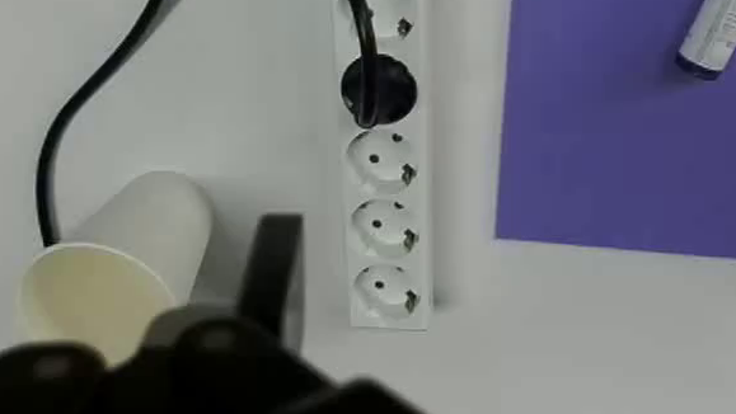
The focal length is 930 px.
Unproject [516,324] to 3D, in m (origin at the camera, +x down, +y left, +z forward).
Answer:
(0.074, -0.094, 0.594)

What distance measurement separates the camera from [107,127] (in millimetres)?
566

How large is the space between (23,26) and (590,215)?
1.144 ft

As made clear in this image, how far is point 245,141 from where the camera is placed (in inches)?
21.91

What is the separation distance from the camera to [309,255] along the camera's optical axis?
1.943 feet

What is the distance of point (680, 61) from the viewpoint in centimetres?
48.0

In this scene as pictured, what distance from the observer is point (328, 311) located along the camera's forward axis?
61.2 centimetres

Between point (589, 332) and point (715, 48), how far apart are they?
20.5 cm

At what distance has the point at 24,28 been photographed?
1.774 feet

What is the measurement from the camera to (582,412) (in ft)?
2.037

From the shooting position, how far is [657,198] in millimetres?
536

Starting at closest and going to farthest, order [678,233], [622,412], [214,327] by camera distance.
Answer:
[214,327] < [678,233] < [622,412]

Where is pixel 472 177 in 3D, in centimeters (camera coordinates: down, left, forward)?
(-1.8, -6.1, 54.7)

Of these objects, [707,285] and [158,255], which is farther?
[707,285]

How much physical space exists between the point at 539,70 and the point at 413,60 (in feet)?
0.251

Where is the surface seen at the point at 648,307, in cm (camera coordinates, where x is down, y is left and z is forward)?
(6.2, -17.2, 57.4)

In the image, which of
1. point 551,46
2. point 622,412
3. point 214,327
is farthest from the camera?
point 622,412

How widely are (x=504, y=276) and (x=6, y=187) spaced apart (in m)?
0.319

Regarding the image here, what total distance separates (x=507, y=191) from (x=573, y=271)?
0.223 feet

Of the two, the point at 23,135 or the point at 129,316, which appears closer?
the point at 129,316

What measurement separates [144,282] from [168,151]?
0.098 meters

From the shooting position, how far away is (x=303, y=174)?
22.15 inches

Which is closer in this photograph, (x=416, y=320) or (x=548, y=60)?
(x=548, y=60)
